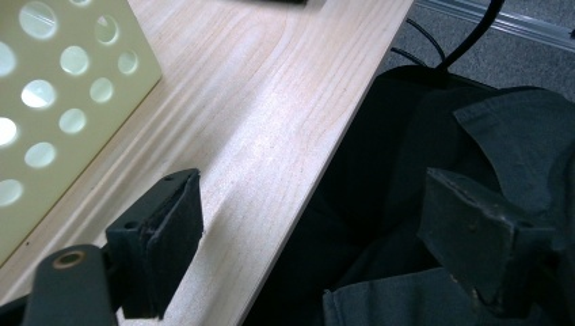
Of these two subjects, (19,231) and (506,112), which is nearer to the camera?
(19,231)

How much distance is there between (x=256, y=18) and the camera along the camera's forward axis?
0.504 feet

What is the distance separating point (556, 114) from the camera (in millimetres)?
222

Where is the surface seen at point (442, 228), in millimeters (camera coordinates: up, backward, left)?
(-19, -83, -44)

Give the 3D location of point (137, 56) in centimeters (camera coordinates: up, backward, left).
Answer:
(4.5, -12.2, 6.3)

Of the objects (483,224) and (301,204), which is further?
(301,204)

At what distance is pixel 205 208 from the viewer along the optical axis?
0.374 ft

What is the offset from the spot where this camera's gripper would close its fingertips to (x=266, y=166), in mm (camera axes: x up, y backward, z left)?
(6, -7, 18)

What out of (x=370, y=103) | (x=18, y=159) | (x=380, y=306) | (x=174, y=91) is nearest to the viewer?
(x=18, y=159)

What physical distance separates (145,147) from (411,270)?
0.167m

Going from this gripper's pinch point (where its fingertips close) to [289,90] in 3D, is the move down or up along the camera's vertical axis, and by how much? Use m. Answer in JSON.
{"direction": "up", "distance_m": 0.041}

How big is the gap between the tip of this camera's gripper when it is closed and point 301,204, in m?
0.009

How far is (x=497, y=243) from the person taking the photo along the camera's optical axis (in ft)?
0.210

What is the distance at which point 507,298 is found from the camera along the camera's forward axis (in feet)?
0.209

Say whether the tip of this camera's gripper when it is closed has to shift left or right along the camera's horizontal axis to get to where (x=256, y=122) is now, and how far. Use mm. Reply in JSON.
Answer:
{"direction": "left", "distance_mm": 23}

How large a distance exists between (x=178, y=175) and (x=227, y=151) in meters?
0.037

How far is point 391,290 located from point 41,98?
0.624ft

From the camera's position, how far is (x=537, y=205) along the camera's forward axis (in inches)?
7.24

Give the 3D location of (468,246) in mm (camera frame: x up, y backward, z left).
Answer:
(-21, -73, -45)

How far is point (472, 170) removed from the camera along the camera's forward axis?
8.40 inches

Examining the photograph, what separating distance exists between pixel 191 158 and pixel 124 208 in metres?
0.032

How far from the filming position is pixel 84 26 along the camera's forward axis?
9.9 centimetres

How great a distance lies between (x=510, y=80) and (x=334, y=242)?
1104 millimetres

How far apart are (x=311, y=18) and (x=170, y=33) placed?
0.073m

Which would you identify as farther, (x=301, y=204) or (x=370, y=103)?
(x=370, y=103)

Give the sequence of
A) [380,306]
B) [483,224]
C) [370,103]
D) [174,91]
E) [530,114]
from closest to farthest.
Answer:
[483,224], [174,91], [380,306], [530,114], [370,103]

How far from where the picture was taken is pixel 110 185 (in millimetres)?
118
